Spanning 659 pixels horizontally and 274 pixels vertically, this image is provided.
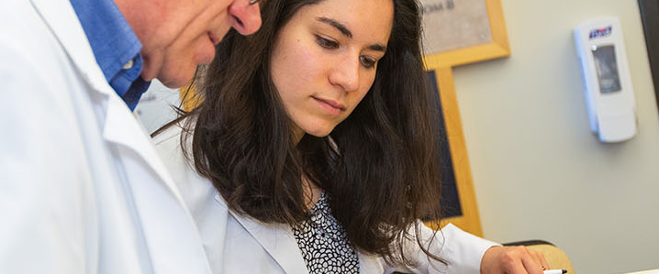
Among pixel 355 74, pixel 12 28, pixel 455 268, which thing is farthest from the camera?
pixel 455 268

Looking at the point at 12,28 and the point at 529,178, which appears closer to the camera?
the point at 12,28

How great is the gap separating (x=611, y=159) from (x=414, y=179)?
2.71ft

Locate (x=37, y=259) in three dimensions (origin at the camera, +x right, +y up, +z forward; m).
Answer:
(-0.20, -0.09, 0.60)

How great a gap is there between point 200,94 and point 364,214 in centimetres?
39

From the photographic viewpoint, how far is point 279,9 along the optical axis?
1.58 metres

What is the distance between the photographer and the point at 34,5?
733 millimetres

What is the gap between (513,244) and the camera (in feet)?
6.68

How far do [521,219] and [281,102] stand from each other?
1076mm

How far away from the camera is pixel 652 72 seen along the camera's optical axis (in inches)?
94.8

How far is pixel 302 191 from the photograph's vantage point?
1652 millimetres

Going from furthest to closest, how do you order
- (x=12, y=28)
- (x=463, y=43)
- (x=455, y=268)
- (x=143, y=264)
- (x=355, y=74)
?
(x=463, y=43) → (x=455, y=268) → (x=355, y=74) → (x=143, y=264) → (x=12, y=28)

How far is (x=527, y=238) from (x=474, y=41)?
554 mm

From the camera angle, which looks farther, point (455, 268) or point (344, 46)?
point (455, 268)

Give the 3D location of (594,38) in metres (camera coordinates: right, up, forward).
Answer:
(0.67, 0.25, 2.35)

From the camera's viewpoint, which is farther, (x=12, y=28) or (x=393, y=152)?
(x=393, y=152)

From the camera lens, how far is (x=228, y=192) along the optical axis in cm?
156

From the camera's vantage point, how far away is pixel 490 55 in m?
2.36

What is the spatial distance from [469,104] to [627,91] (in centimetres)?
39

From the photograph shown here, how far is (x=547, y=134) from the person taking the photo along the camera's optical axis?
2423mm

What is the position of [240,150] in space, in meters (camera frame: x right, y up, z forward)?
(-0.16, -0.02, 1.59)

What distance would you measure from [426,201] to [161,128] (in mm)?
564

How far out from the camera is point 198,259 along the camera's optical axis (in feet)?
2.66
